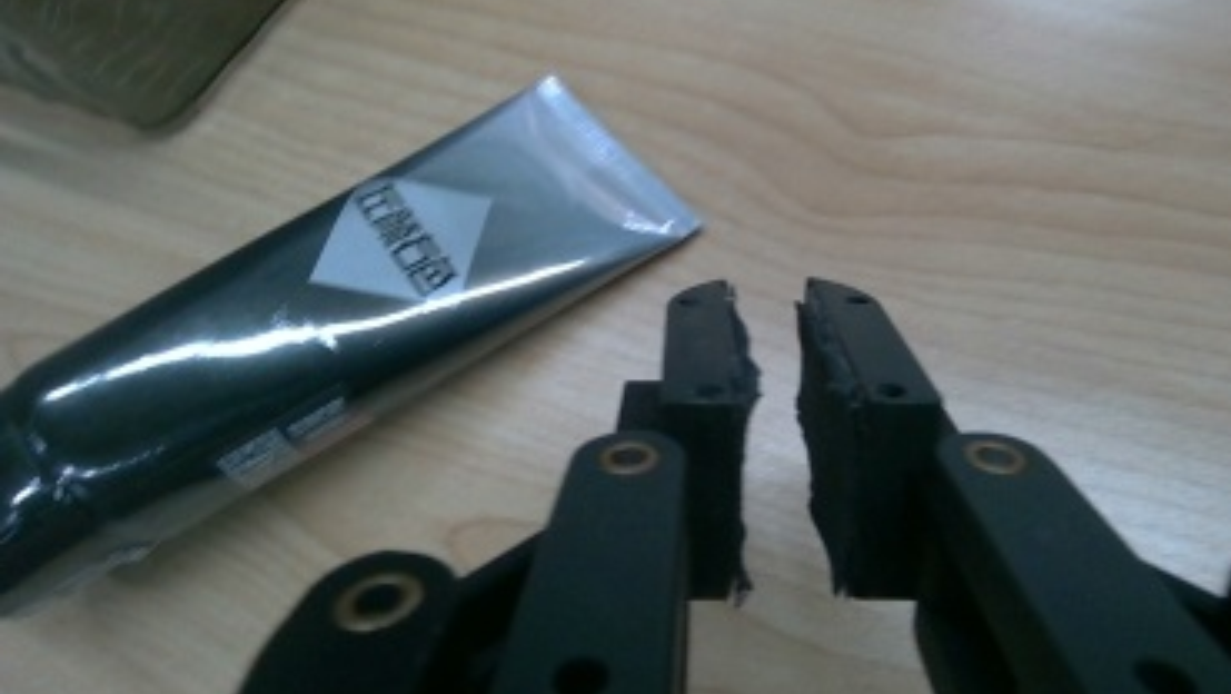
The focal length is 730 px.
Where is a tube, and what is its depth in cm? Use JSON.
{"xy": [231, 375], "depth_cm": 13.1}
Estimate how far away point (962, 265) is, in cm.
15.9
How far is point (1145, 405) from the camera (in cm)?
14.1
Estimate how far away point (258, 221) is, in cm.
18.4
